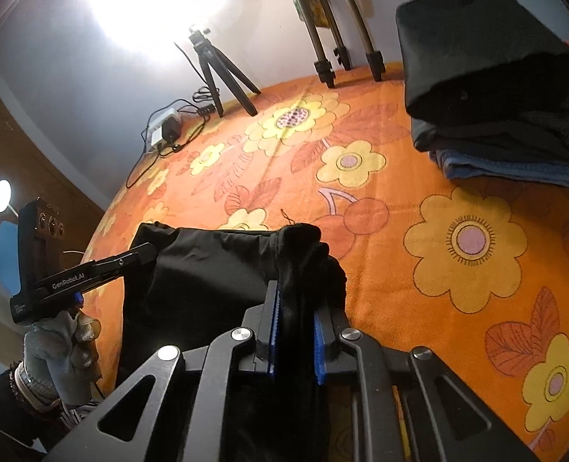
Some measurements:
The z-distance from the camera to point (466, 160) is 141 millimetres.
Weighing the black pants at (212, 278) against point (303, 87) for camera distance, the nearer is the black pants at (212, 278).
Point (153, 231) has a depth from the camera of 209 millimetres.
